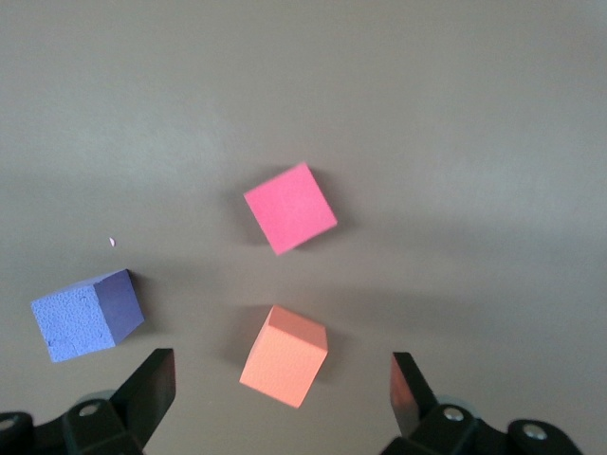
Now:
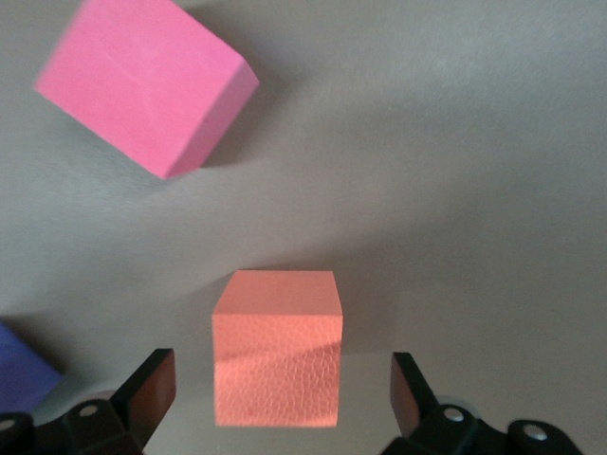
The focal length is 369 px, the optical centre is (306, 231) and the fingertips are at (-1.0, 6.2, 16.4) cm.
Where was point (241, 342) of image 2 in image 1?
[273, 344]
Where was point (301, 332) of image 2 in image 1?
[304, 351]
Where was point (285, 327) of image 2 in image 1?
[297, 346]
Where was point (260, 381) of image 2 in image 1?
[273, 368]
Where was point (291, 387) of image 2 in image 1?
[286, 377]
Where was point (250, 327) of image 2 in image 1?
[281, 339]
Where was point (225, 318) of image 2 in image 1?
[271, 329]
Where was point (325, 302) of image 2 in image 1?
[319, 341]
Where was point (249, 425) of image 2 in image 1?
[256, 388]
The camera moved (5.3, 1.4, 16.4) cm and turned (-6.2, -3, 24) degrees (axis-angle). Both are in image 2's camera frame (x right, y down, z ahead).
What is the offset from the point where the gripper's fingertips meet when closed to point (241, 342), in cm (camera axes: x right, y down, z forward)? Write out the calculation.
In image 1: (273, 344)
Lens distortion: small
Without the rotation = (273, 344) rotated by (6.2, 3, -24) degrees = (332, 302)
Disparity in x = 332 - 241 = 91 px
Pixels from centre = 332 - 306 = 26 px
Depth = (focal length * move right - pixels from centre * move ahead) / disparity = (369 * 5.3 - 26 * 16.4) / 91 = (1955.7 - 426.4) / 91 = 1529.3 / 91 = 16.8 cm
Right of the camera = (x - centre x) * depth / focal length = (241 - 306) * 16.8 / 369 = -3.0 cm
Down from the camera = (y - centre y) * depth / focal length = (342 - 231) * 16.8 / 369 = 5.1 cm
Offset = (right, down, depth) - fingertips = (-3.0, 5.1, 16.8) - (-1.0, 6.2, 16.4) = (-2.0, -1.1, 0.4) cm
Between the fingers? maybe
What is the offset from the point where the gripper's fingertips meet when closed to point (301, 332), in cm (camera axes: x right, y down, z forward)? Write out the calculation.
In image 1: (304, 351)
Lens distortion: small
Without the rotation = (304, 351) rotated by (6.2, 3, -24) degrees = (362, 297)
Disparity in x = 362 - 301 = 61 px
Pixels from centre = 362 - 306 = 56 px
Depth = (focal length * move right - pixels from centre * move ahead) / disparity = (369 * 5.3 - 56 * 16.4) / 61 = (1955.7 - 918.4) / 61 = 1037.3 / 61 = 17.0 cm
Right of the camera = (x - centre x) * depth / focal length = (301 - 306) * 17.0 / 369 = -0.2 cm
Down from the camera = (y - centre y) * depth / focal length = (332 - 231) * 17.0 / 369 = 4.7 cm
Offset = (right, down, depth) - fingertips = (-0.2, 4.7, 17.0) - (-1.0, 6.2, 16.4) = (0.8, -1.5, 0.6) cm
Between the fingers? maybe
